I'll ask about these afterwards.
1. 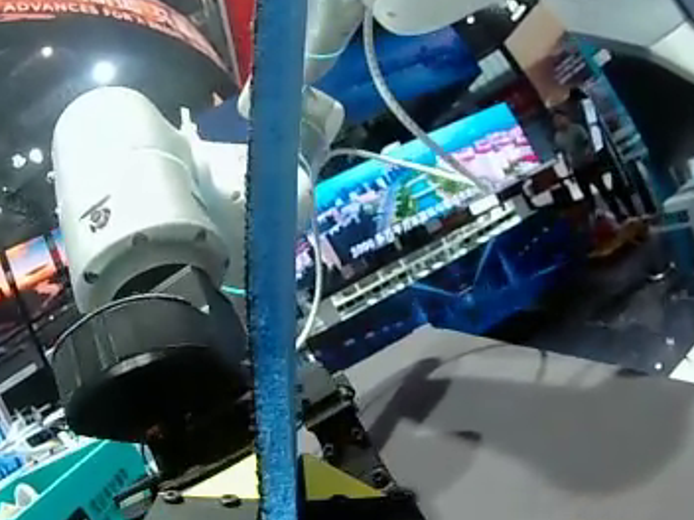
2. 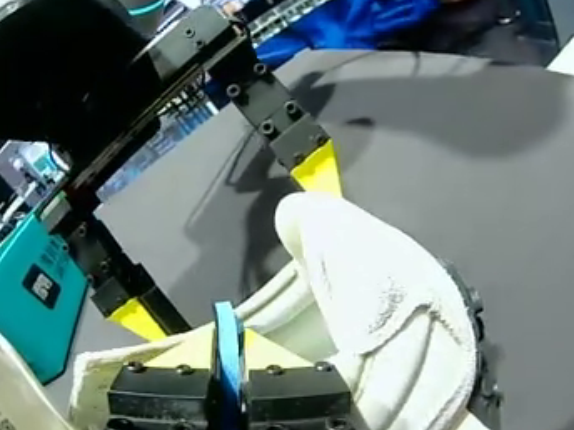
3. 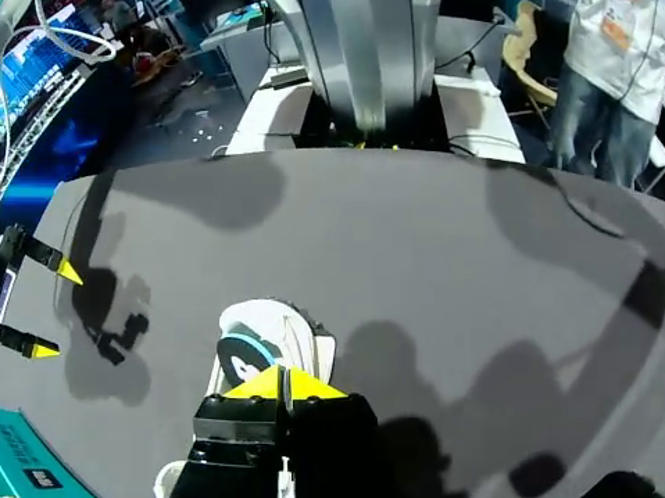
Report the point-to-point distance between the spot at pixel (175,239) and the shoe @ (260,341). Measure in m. 0.28 meters
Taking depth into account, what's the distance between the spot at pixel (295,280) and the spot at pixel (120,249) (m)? 0.33 meters
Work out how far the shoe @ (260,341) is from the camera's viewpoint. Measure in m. 0.19 meters
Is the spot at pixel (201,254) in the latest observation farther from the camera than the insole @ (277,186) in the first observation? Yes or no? yes
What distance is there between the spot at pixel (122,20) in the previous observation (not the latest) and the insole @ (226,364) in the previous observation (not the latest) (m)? 0.12 meters
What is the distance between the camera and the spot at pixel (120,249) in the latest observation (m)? 0.41 meters
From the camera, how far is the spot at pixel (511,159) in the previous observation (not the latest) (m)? 0.21 meters
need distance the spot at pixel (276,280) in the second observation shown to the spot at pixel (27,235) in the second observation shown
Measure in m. 0.47 meters
